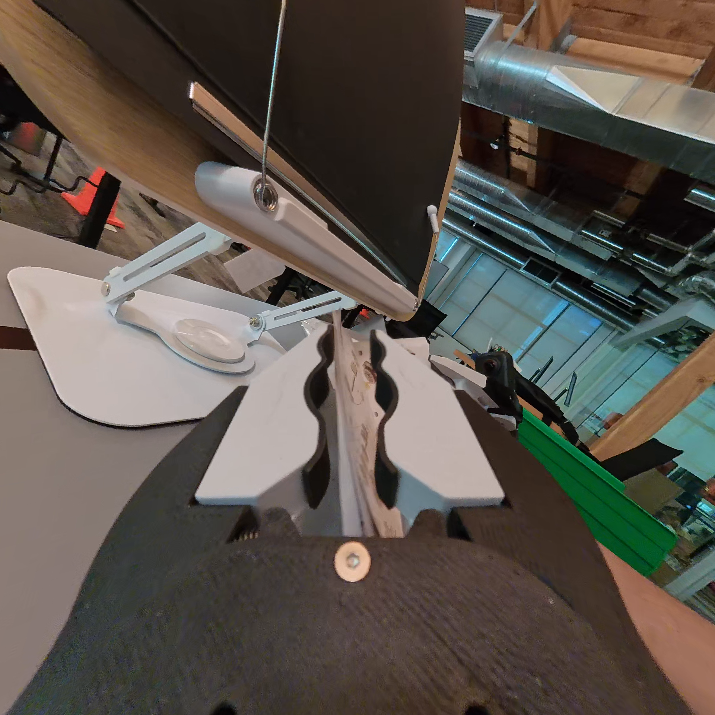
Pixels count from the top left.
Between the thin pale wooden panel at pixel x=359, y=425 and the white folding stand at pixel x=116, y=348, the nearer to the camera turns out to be the thin pale wooden panel.
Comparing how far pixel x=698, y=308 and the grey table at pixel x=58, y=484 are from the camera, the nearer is the grey table at pixel x=58, y=484.
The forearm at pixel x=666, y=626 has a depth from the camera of 25.9 cm.
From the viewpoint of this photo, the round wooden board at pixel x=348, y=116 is 16.3 cm away.
